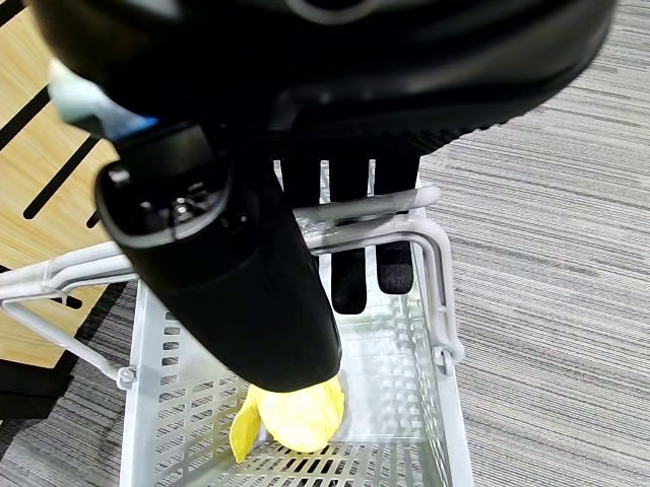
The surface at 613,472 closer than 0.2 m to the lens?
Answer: no
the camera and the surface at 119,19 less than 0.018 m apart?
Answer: no
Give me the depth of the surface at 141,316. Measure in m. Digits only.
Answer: 0.284
